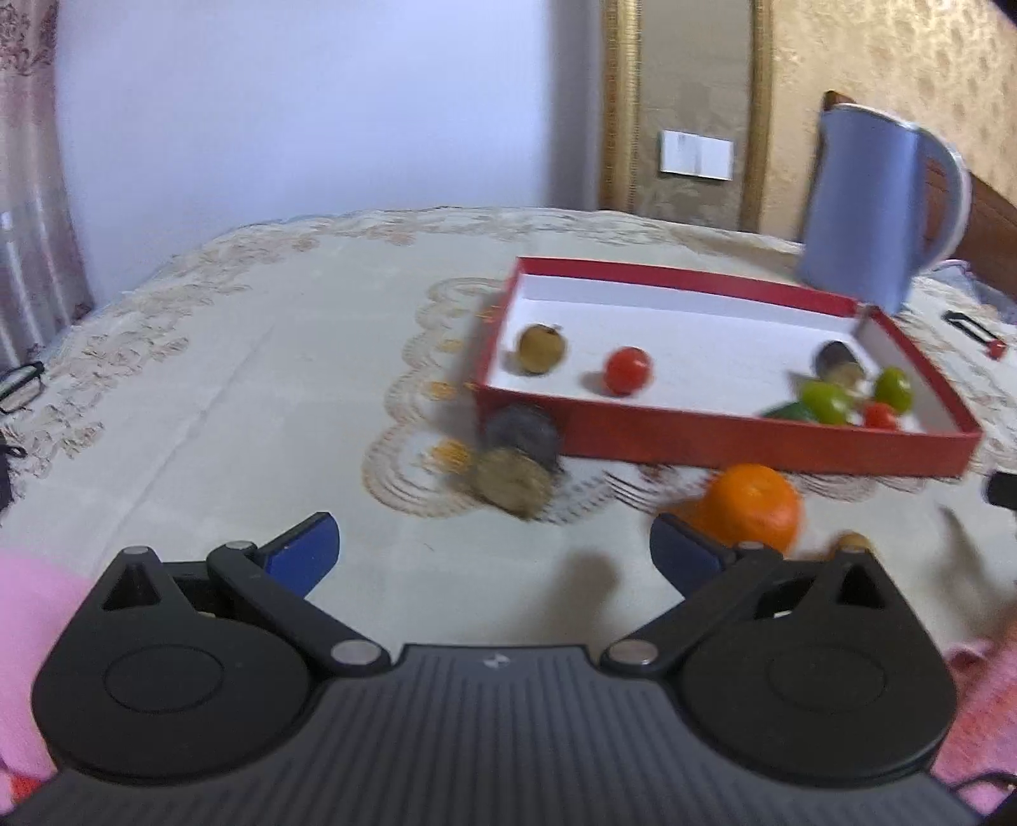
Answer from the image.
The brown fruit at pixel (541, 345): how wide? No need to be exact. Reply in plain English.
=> It measures about 27 mm.
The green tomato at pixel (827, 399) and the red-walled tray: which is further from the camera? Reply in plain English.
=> The red-walled tray lies farther out.
